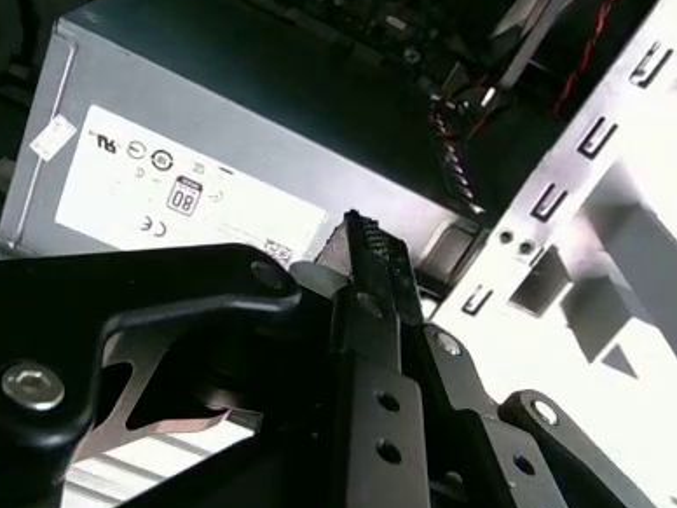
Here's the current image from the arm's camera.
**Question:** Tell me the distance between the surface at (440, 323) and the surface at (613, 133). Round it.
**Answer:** roughly 8 centimeters

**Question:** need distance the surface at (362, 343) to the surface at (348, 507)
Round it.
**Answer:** roughly 4 centimeters

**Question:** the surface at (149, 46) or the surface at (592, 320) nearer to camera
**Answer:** the surface at (149, 46)

